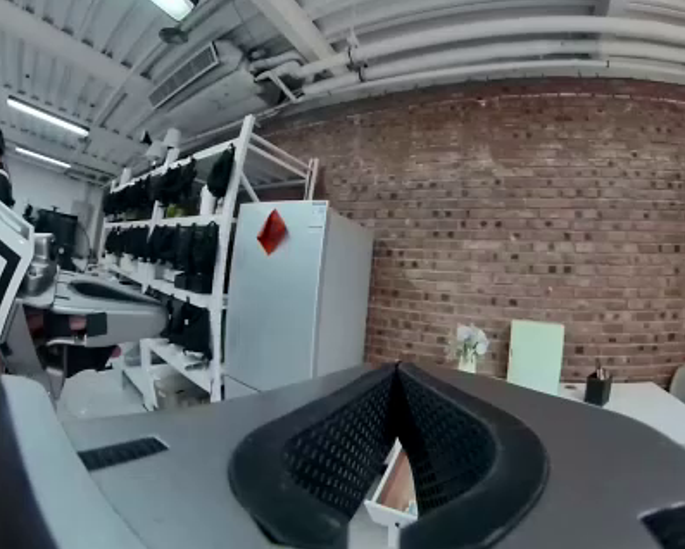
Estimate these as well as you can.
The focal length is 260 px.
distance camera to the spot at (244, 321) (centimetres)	119.5
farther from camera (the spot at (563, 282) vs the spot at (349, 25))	spot at (349, 25)
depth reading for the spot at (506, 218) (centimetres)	115.1
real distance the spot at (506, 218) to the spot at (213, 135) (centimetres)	268.5
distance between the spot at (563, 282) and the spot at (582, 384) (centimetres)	53.7
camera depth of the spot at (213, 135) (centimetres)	232.3
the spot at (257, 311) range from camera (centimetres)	115.5
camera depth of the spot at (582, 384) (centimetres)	92.1
